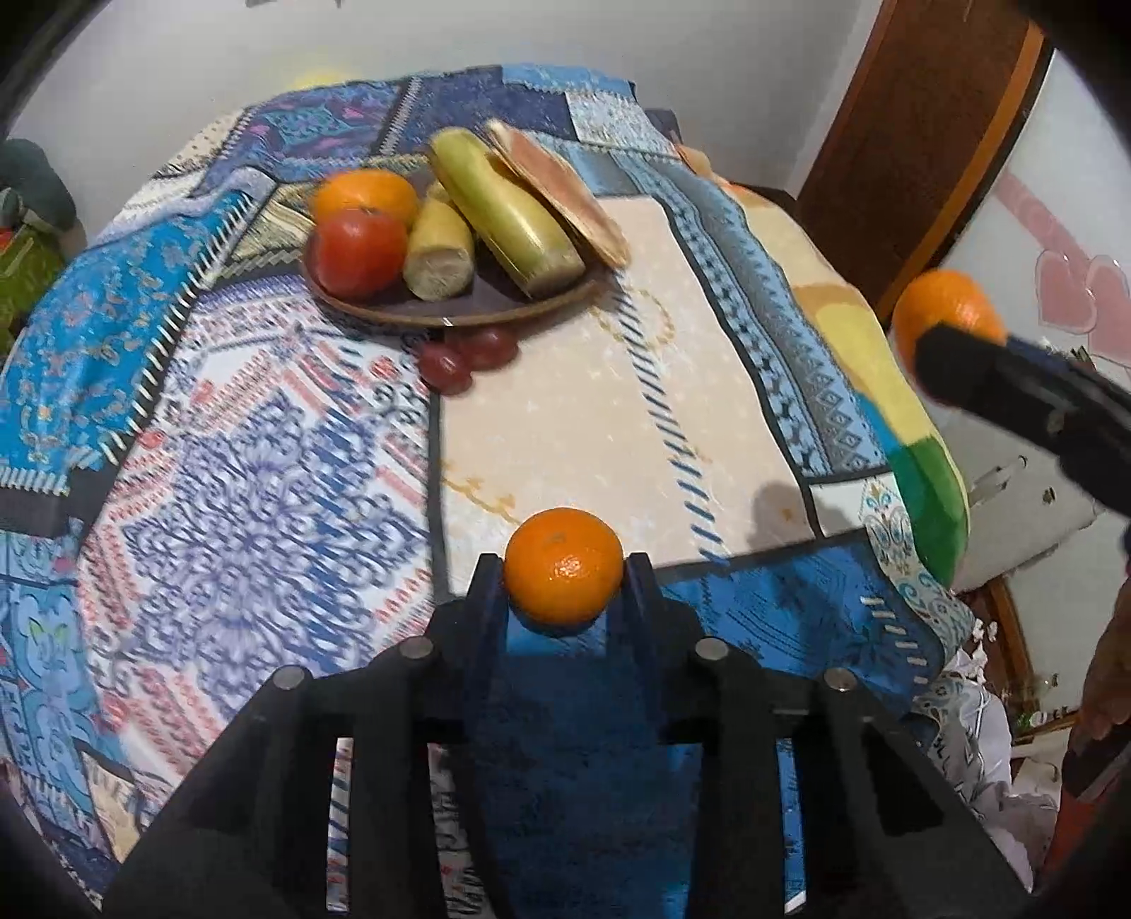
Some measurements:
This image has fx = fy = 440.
Prompt: how far is the patchwork-covered table seen at [248, 453] from the small orange seen at [564, 568] in real life
Response: Straight line: 14.8 cm.

Prompt: I'm curious how wide the small orange seen at [564, 568] is.
Response: Approximately 3.1 cm.

